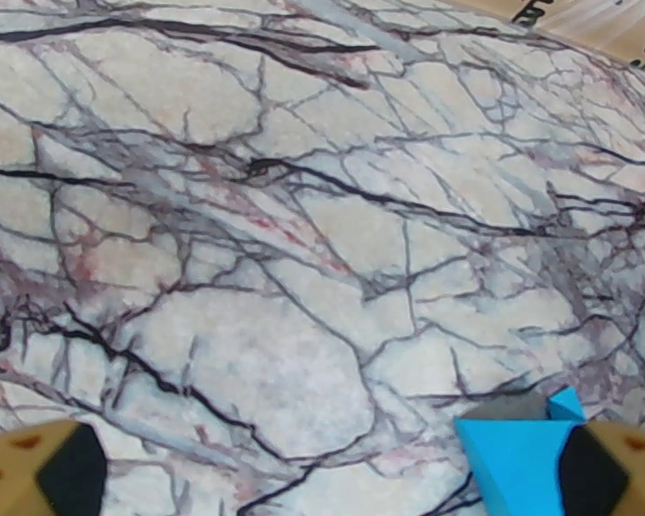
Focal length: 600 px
Query: Is point <82, 202> less than 50 cm out from the lens?
(A) Yes (B) No
Result: A
Query: Please report the distance between the lens and point <595, 123>.
(A) 75.6 cm (B) 52.2 cm (C) 159.0 cm (D) 109.7 cm
Result: B
Query: Ranking point <30, 472> and point <557, 341> by distance from the camera, which comes out farther?
(A) point <30, 472> (B) point <557, 341>
Result: B
